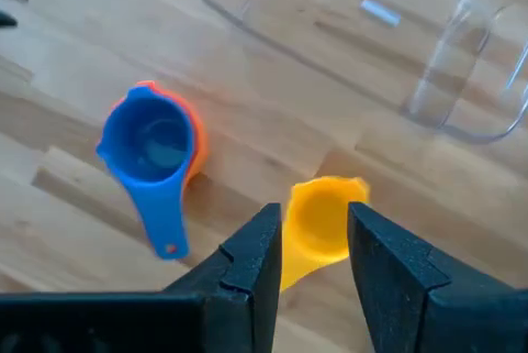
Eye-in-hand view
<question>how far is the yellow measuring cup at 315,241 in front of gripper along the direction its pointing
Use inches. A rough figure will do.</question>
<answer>The yellow measuring cup at 315,241: 7 in.</answer>
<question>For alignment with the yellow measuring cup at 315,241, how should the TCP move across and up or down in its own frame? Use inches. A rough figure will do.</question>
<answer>Shift 1 in to the right and 5 in down.</answer>
